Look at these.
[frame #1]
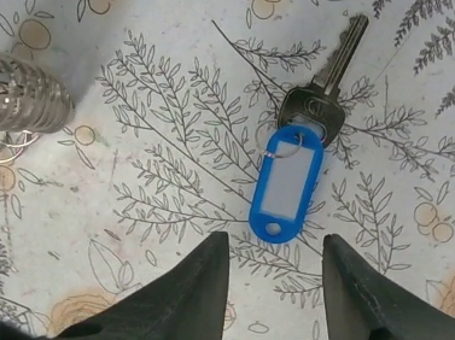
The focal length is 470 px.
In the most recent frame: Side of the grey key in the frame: right.
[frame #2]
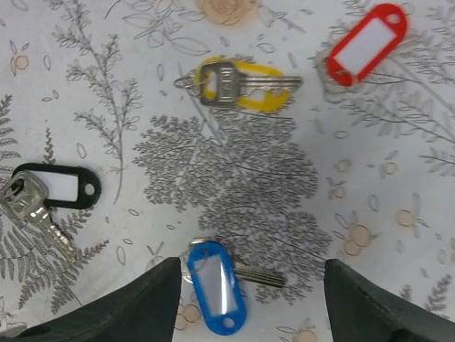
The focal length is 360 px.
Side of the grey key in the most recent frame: left.
